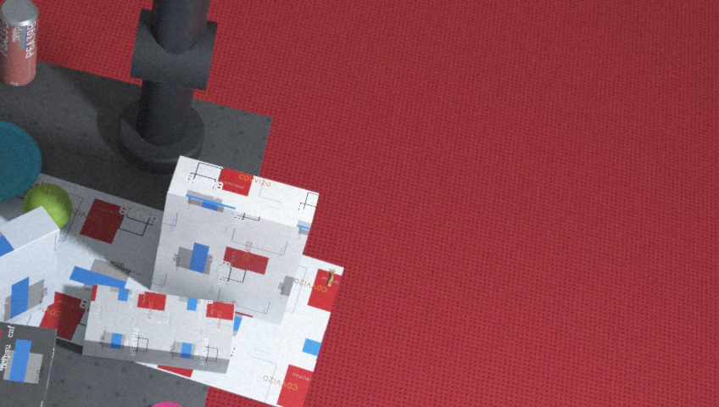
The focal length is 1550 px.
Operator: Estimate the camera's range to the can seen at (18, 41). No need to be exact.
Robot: 2.1m
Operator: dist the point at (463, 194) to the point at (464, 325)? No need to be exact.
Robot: 0.3m
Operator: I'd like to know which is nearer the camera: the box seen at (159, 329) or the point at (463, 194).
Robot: The box seen at (159, 329)
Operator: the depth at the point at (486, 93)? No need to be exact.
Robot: 3.2m
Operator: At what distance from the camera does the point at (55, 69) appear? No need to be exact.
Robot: 2.2m
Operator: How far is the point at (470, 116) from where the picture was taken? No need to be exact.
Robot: 3.2m
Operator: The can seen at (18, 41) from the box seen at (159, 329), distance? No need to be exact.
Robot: 0.5m
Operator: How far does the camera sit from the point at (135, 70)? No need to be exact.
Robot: 2.0m
